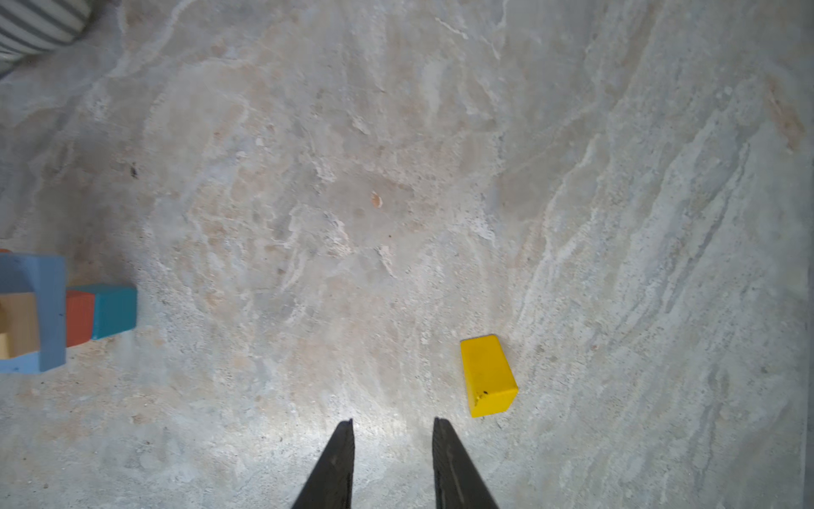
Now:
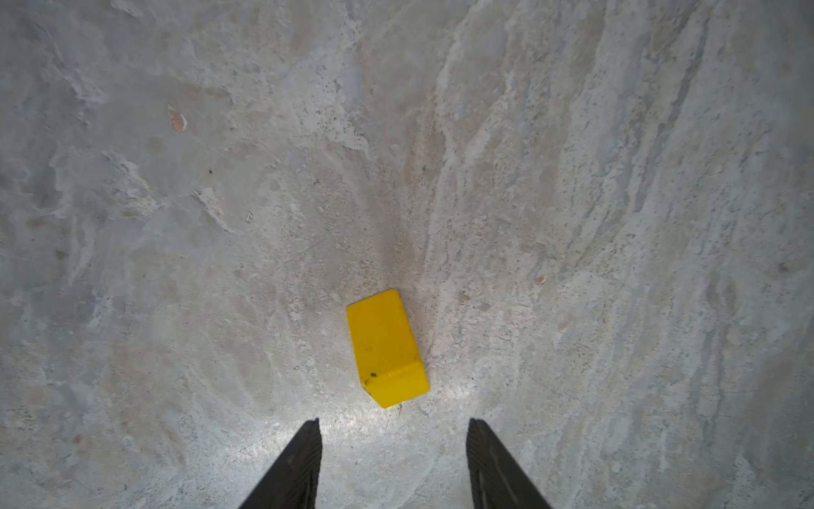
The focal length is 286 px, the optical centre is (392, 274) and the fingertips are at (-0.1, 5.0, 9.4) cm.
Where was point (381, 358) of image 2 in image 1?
[490, 381]
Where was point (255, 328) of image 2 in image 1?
[395, 344]
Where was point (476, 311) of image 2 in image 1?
[547, 360]
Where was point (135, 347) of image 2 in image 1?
[312, 342]
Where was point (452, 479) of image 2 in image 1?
[510, 479]
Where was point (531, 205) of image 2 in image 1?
[596, 296]
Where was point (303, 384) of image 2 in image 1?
[420, 389]
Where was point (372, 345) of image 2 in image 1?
[483, 371]
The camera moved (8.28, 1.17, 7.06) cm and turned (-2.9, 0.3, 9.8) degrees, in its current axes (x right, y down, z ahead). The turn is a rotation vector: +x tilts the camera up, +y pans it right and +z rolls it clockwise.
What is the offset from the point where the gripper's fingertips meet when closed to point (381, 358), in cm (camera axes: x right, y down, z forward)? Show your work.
In image 1: (490, 381)
Lens distortion: small
With the camera's turn undone = (490, 381) rotated by (2.9, -0.3, -9.8) degrees = (502, 347)
Shift in x = 502 − 381 = 121 px
Pixels from centre = 502 − 392 = 110 px
Depth = (focal length × move right − pixels from centre × move ahead) ÷ shift = (286 × 8.28 − 110 × 7.06) ÷ 121 = (2368.08 − 776.6) ÷ 121 = 1591.48 ÷ 121 = 13.2 cm
Right of the camera ≈ -0.5 cm
Down from the camera ≈ 3.6 cm
From the fingertips = (right, down, depth) − fingertips = (-0.5, 3.6, 13.2) − (-0.1, 5.0, 9.4) = (-0.4, -1.4, 3.8) cm
Would closing now pinch that exact spot? no
